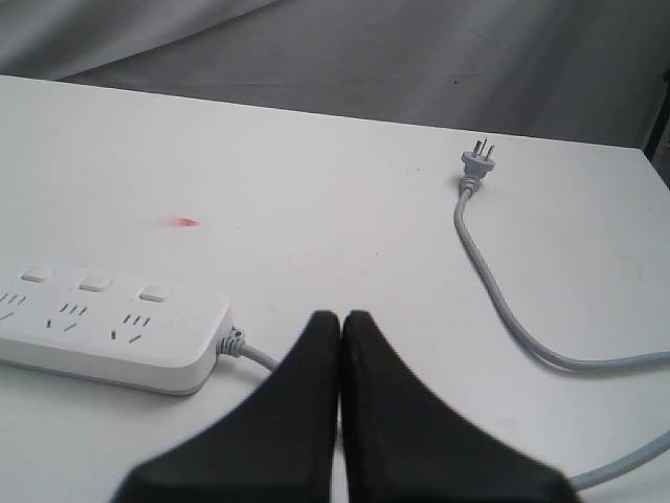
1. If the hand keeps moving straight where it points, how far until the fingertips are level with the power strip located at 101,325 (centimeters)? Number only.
16.8
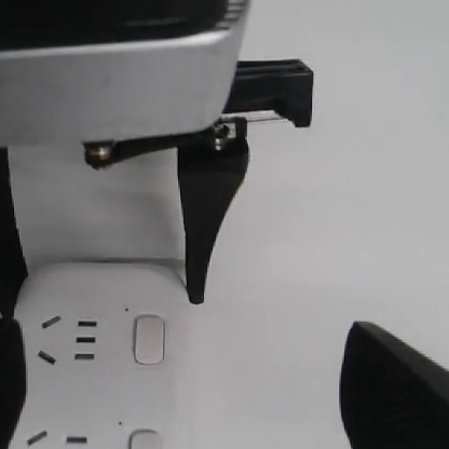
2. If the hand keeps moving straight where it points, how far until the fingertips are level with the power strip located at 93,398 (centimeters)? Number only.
6.6
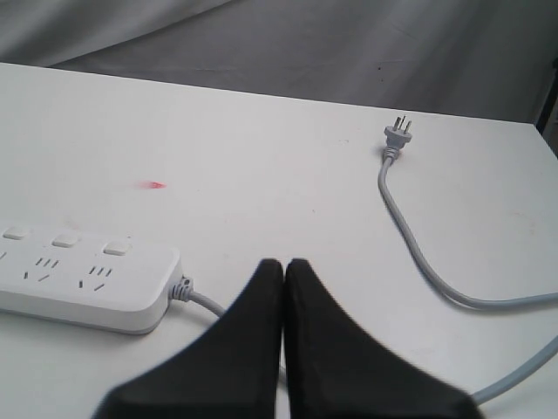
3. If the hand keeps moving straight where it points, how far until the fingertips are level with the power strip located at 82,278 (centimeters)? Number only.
16.2
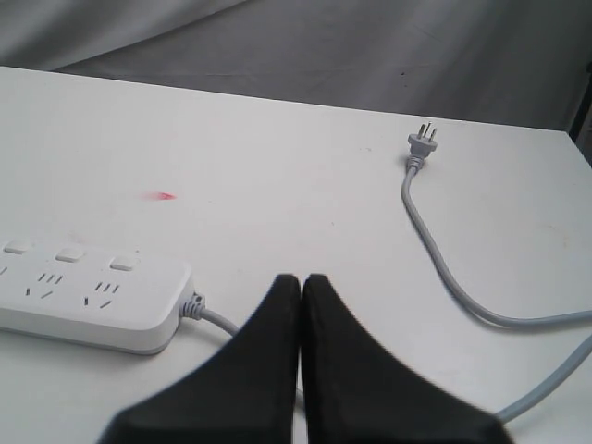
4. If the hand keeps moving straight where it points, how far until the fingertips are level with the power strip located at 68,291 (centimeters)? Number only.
16.5
